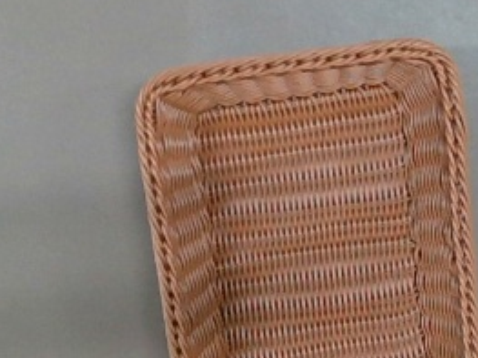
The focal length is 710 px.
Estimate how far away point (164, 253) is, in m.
0.546
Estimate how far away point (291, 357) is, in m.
0.608
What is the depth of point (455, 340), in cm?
56.8
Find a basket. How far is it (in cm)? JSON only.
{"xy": [306, 184], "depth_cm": 58.6}
